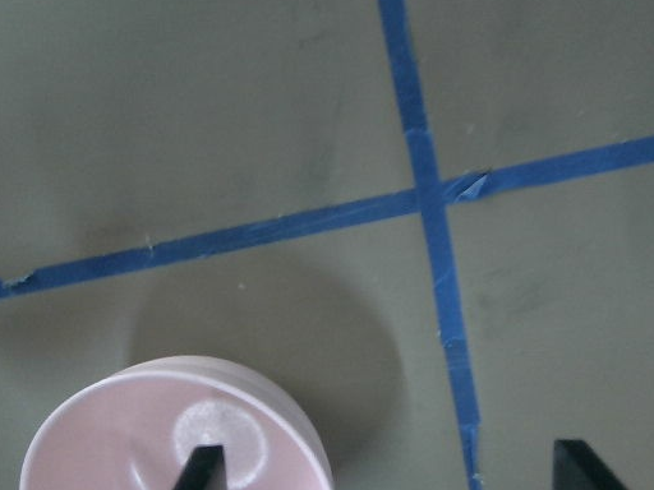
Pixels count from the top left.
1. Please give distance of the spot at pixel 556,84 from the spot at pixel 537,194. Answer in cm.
I'd say 4.2 cm.
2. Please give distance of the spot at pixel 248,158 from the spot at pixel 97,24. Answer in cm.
I'd say 7.8 cm.
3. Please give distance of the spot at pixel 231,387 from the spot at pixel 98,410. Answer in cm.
I'd say 6.5 cm.
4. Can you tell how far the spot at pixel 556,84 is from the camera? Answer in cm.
Somewhere near 22.0 cm.
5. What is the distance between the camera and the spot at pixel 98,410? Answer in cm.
23.5 cm, roughly.
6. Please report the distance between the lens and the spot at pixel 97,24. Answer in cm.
Around 23.4 cm.
